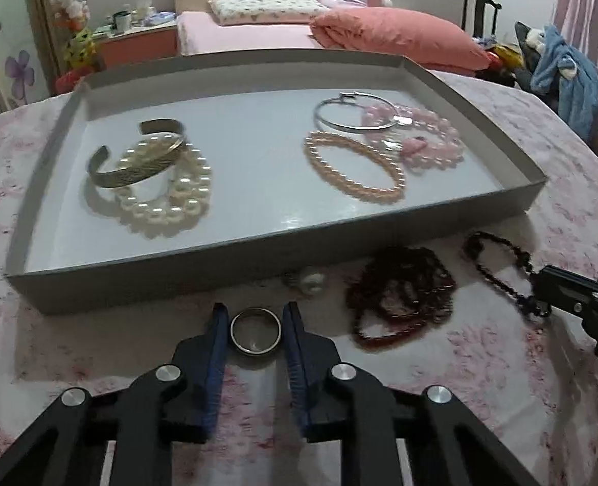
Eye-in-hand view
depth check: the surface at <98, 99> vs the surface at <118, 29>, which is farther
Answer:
the surface at <118, 29>
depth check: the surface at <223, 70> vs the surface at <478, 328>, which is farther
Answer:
the surface at <223, 70>
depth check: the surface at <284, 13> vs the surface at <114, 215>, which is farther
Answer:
the surface at <284, 13>
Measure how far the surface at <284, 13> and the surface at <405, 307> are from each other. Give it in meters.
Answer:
about 1.784 m
